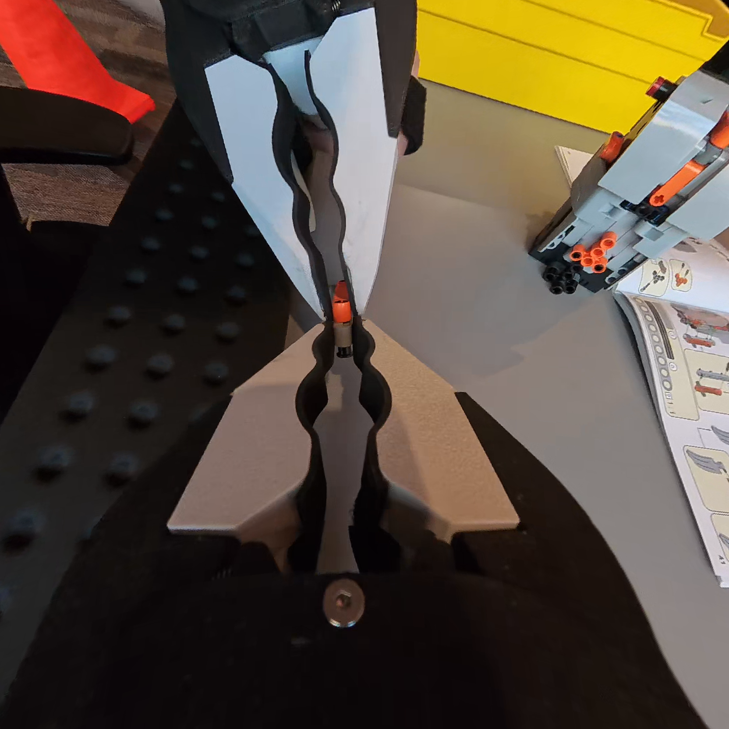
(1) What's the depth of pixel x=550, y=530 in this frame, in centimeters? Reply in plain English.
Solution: Seen from the camera, pixel x=550, y=530 lies at a depth of 6.5 cm.
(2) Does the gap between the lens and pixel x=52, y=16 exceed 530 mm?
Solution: yes
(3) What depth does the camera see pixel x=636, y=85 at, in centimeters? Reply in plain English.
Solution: In camera coordinates, pixel x=636, y=85 has a depth of 34.6 cm.
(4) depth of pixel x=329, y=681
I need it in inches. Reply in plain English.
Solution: The camera sees pixel x=329, y=681 at a depth of 1.7 in.
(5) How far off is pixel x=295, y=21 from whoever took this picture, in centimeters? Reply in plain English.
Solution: From the viewpoint of this photo, pixel x=295, y=21 is 12.5 cm away.
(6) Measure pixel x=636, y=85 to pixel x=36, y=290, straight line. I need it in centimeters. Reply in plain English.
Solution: The direct distance between pixel x=636, y=85 and pixel x=36, y=290 works out to 52.4 cm.
